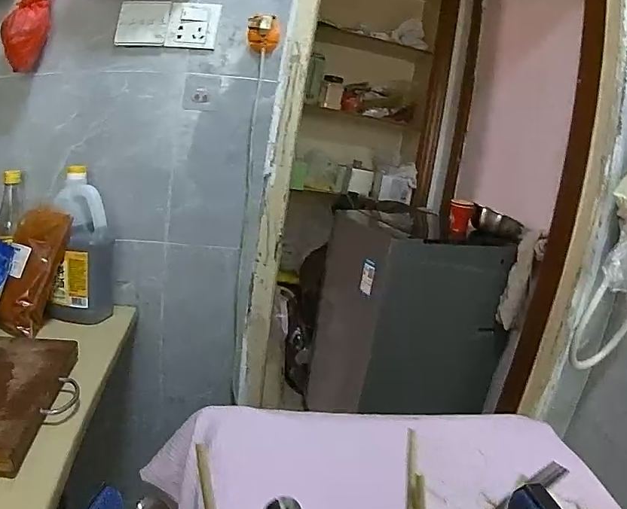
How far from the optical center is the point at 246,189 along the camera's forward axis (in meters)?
0.80

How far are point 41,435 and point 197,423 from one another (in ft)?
0.58

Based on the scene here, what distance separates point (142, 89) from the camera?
71.4cm

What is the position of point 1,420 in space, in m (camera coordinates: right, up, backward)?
(-0.315, -0.148, -0.366)

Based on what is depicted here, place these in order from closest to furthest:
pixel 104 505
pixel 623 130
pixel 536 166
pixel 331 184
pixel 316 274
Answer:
pixel 104 505 < pixel 623 130 < pixel 536 166 < pixel 316 274 < pixel 331 184

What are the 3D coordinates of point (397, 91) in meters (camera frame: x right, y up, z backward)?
(0.393, 0.799, -2.125)

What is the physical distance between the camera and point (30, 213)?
680 millimetres

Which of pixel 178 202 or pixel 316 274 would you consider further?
pixel 316 274

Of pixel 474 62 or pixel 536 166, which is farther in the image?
pixel 474 62

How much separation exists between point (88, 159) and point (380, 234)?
2.704 feet

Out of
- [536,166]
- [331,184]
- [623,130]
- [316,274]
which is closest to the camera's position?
[623,130]

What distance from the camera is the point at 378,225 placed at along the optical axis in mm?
1398

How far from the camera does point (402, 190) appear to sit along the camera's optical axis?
208.2 cm

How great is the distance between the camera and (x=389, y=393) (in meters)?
1.35

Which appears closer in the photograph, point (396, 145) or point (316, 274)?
point (316, 274)

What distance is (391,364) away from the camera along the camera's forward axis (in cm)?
132.7

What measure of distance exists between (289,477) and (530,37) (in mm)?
1692

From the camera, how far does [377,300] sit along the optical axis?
4.225 feet

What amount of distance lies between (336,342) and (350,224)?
0.40m

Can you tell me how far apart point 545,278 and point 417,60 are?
57.81 inches

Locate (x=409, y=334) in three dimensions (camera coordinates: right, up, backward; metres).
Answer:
(0.278, -0.228, -1.313)

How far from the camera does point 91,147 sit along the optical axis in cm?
71.7

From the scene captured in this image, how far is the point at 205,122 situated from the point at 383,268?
2.273ft
